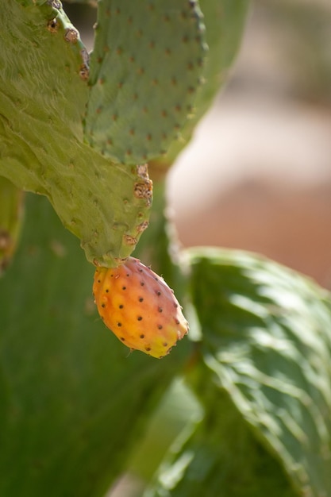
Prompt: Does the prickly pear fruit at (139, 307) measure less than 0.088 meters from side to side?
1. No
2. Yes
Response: 2

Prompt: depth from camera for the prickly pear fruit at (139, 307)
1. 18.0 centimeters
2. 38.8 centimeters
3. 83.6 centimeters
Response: 3

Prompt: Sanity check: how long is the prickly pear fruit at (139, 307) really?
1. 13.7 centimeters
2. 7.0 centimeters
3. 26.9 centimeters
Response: 2

